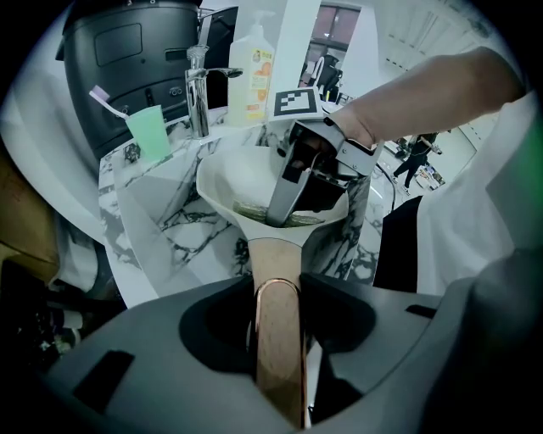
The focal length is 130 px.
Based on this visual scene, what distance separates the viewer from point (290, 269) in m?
0.107

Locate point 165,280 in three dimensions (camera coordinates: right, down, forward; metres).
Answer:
(-0.210, 0.130, 0.191)

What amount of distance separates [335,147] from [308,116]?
1.83 inches

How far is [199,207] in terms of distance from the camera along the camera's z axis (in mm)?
297

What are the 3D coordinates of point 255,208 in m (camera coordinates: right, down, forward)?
(-0.023, -0.008, 0.175)

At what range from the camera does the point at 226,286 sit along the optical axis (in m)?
0.068

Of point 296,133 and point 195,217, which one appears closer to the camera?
point 296,133

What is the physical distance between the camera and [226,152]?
29.4 centimetres

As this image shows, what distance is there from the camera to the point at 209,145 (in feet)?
0.830

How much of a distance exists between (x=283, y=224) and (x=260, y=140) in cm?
34.3

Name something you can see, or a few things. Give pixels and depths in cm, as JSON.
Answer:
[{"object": "scrubber", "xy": [299, 222], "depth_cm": 16.2}]

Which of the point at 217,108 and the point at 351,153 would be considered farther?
the point at 217,108

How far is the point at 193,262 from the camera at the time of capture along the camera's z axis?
0.737 feet

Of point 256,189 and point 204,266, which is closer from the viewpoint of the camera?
point 204,266

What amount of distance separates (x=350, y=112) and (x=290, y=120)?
0.088m

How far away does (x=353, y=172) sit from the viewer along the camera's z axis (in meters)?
0.139

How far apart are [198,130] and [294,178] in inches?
10.19

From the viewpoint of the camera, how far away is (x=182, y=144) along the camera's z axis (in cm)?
22.9
